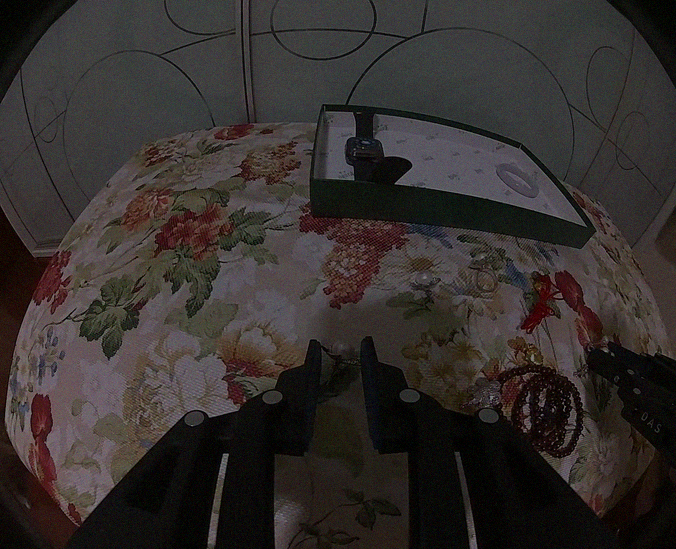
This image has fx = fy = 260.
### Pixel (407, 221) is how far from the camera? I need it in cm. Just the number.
20.2

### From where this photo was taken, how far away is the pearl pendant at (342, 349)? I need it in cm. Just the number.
13.8

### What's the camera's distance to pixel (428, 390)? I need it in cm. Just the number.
12.7

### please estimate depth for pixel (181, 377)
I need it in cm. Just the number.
11.9

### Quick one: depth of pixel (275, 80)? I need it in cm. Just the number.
30.0

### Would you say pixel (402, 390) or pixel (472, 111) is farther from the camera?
pixel (472, 111)

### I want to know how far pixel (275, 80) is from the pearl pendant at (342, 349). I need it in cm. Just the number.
39.8

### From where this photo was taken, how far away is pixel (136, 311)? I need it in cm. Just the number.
13.9

